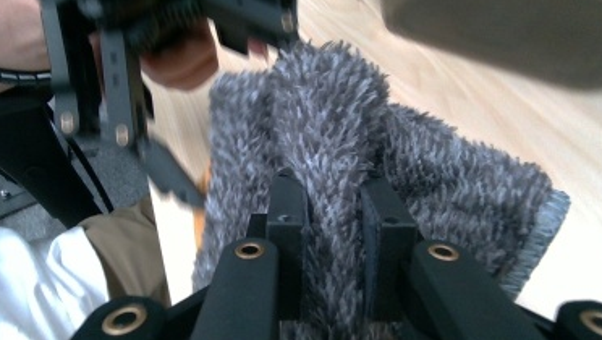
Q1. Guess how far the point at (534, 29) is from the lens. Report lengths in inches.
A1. 12.1 in

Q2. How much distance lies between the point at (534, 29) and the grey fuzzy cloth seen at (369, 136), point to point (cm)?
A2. 30.8 cm

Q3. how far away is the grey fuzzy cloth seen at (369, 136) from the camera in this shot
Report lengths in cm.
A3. 9.1 cm

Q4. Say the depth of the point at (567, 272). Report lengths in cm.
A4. 19.7 cm

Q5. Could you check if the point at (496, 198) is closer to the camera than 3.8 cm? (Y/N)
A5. N

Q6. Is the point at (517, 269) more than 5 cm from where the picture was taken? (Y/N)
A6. Y

